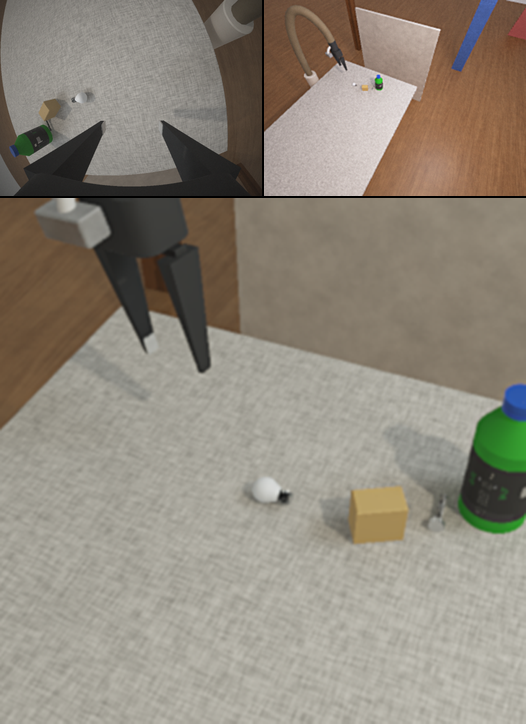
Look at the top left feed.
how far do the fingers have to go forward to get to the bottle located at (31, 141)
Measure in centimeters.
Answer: 6.4 cm.
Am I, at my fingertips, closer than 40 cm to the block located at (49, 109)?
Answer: Yes.
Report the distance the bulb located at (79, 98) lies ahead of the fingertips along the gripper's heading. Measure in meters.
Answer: 0.085 m.
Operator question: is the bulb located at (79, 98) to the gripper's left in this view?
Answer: Yes.
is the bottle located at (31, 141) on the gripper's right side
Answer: No.
